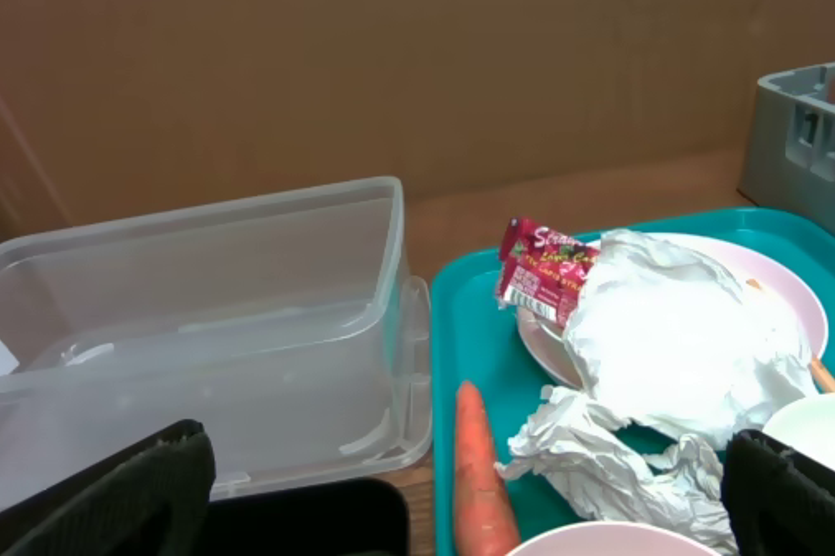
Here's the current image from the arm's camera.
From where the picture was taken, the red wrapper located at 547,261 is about 13.0 inches away.
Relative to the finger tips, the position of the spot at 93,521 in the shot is lower.
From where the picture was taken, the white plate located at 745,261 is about 14.9 inches away.
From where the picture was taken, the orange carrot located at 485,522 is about 9.0 inches away.
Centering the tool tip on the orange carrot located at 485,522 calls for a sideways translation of 0.3 inches to the right.
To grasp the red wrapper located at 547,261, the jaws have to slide right.
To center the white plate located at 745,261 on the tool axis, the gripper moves 7.7 inches to the right and 3.7 inches down.
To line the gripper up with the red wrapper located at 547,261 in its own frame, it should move 1.9 inches to the right and 2.9 inches down.
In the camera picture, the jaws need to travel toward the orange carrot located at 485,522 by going down.
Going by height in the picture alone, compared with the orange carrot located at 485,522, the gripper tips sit higher.
